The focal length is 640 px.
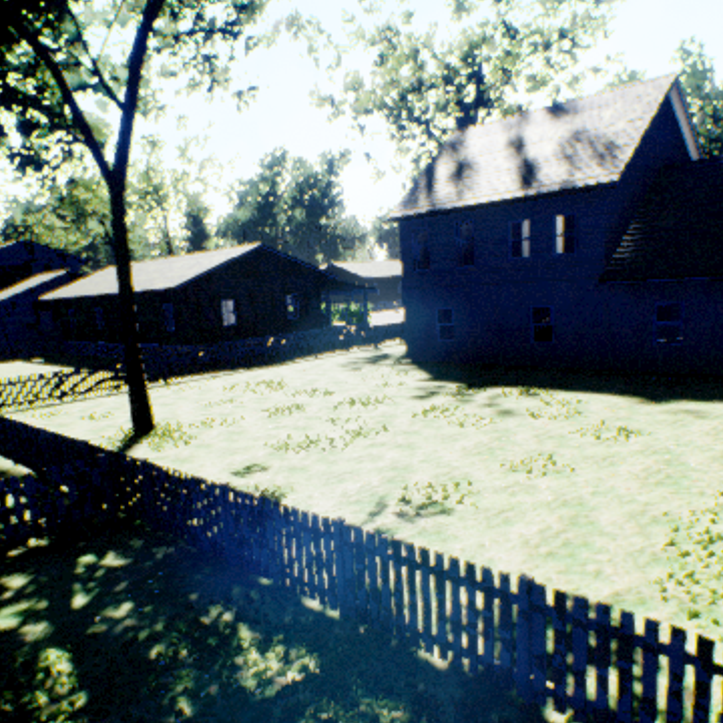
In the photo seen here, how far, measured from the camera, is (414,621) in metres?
6.83

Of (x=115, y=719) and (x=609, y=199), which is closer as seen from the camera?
(x=115, y=719)

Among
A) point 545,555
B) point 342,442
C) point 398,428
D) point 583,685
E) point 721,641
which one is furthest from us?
point 398,428

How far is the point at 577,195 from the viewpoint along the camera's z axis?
25879mm

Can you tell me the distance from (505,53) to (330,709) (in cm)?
4223

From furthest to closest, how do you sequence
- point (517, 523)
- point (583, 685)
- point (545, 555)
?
1. point (517, 523)
2. point (545, 555)
3. point (583, 685)

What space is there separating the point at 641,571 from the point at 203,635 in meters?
5.80

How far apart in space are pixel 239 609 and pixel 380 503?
14.1 feet

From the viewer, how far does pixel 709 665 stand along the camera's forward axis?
471cm

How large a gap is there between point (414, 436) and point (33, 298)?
1845 inches

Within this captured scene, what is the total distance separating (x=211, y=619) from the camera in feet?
25.7

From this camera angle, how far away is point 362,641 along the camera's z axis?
710cm

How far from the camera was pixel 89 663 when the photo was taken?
697cm

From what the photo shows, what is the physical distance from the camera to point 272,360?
34904 millimetres

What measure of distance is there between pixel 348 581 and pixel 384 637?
0.79 metres

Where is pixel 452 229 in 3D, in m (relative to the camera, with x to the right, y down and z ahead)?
(4.10, -5.80, 30.08)

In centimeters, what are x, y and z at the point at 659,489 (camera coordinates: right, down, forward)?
(542, 237, 1173)

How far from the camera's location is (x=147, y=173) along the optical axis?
73.3 meters

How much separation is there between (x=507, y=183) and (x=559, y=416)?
546 inches

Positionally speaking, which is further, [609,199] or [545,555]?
[609,199]

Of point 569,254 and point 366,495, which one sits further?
point 569,254

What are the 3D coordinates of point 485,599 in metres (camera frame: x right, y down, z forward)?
(1.20, 2.34, 6.11)

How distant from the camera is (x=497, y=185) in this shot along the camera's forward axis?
28.9 meters
